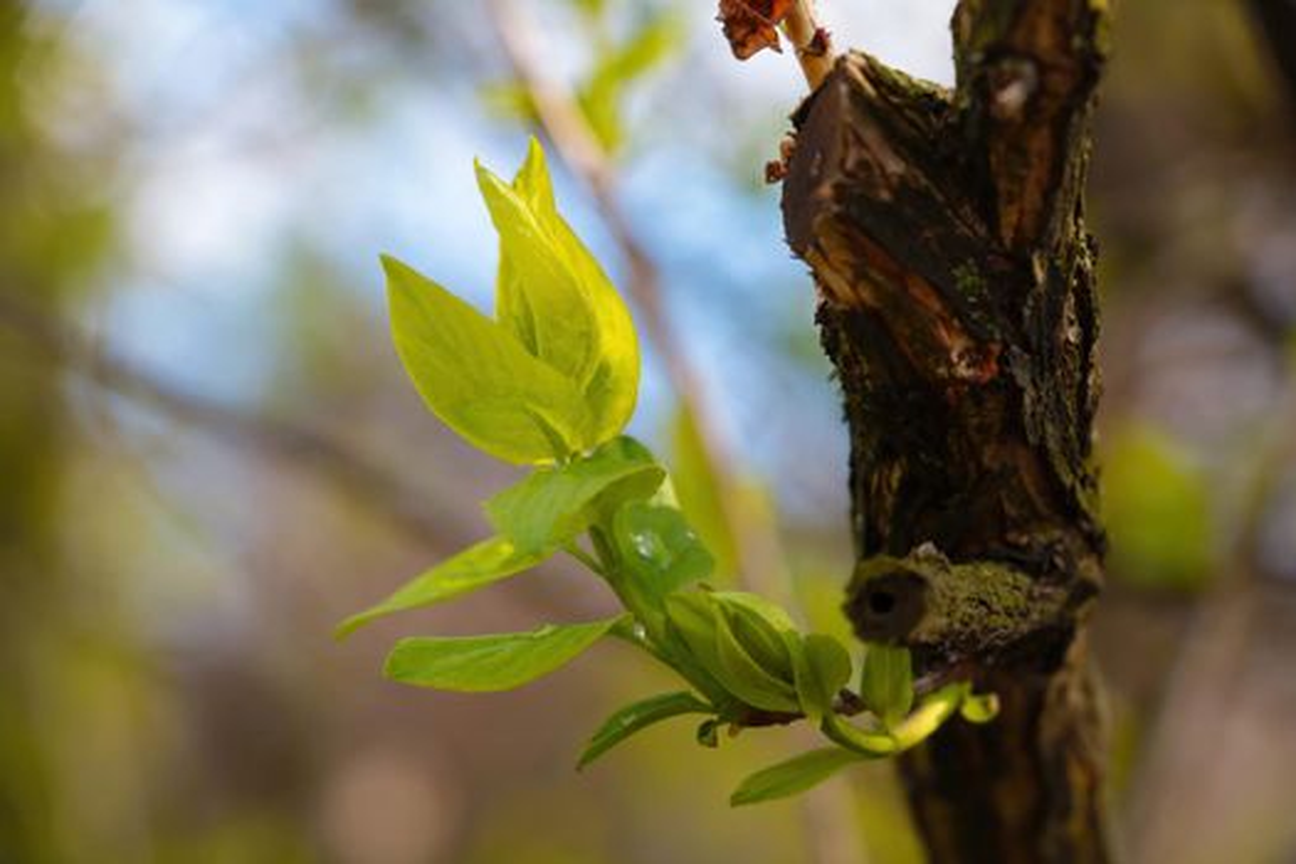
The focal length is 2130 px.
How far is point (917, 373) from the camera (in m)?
0.247
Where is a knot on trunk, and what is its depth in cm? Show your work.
Location: (963, 610)
Edge pixels: (847, 596), (1075, 628)
Apparent size = sqrt((1075 - 847)**2 + (628 - 596)**2) = 230 px
Real size ~ 2.6 cm
Depth = focal length * real size / apparent size = 2130 * 2.6 / 230 = 24.1 cm
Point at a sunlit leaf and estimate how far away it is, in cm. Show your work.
Location: (561, 299)
Edge pixels: (480, 166), (620, 430)
Apparent size = sqrt((620 - 480)**2 + (430 - 166)**2) = 299 px
Real size ~ 3.6 cm
Depth = focal length * real size / apparent size = 2130 * 3.6 / 299 = 25.6 cm
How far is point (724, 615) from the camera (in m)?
0.244
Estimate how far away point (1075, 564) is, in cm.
26.9
